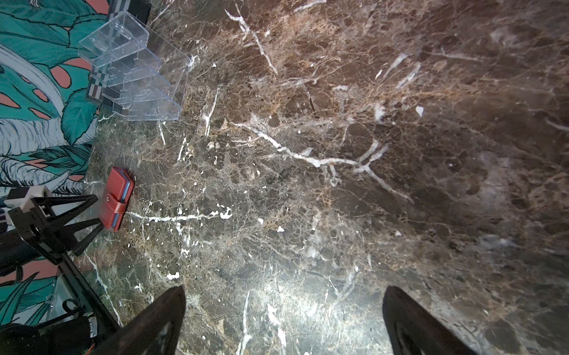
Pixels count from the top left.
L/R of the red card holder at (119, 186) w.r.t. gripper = Left
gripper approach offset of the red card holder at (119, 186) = 28.5cm
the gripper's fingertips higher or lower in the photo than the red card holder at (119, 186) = Lower
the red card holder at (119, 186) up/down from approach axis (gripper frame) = 9.6cm down
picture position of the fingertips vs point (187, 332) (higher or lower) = Higher
